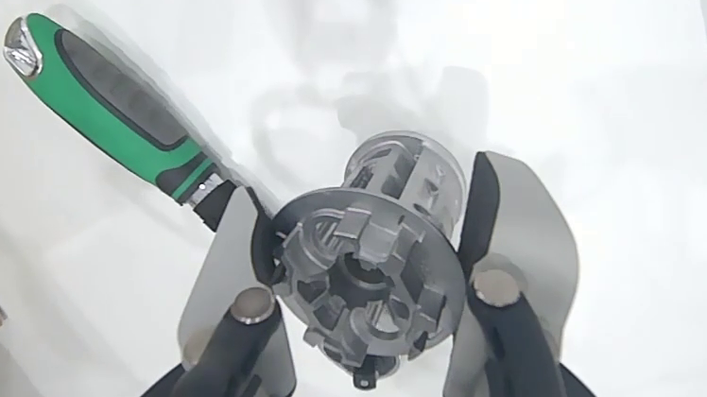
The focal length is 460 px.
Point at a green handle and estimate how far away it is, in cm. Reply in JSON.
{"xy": [95, 95], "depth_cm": 16.0}
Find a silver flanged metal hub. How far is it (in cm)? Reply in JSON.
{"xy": [373, 275], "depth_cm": 11.0}
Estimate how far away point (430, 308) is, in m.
0.103
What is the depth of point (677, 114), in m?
0.153
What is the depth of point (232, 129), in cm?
18.3
